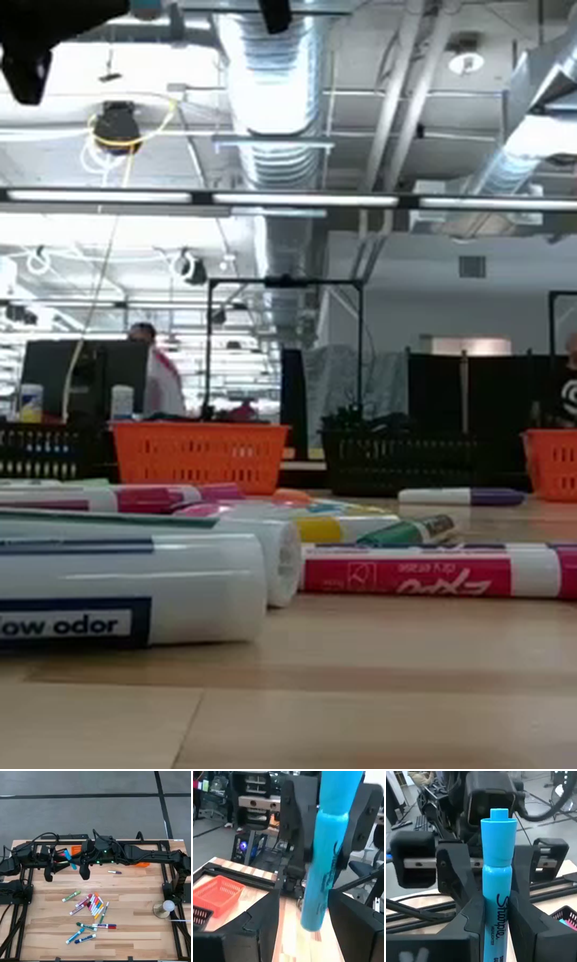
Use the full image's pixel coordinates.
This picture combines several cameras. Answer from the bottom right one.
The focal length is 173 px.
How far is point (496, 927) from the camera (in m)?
0.095
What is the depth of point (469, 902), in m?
0.088
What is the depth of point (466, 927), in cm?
6.3
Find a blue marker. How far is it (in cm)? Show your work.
Position in the image: (497, 893)
Opposite edges: (482, 885), (510, 885)
Apparent span = 510 - 482 = 28 px
True span ≈ 1.5 cm
Depth = focal length · true span / apparent span = 173 · 1.5 / 28 = 9.3 cm
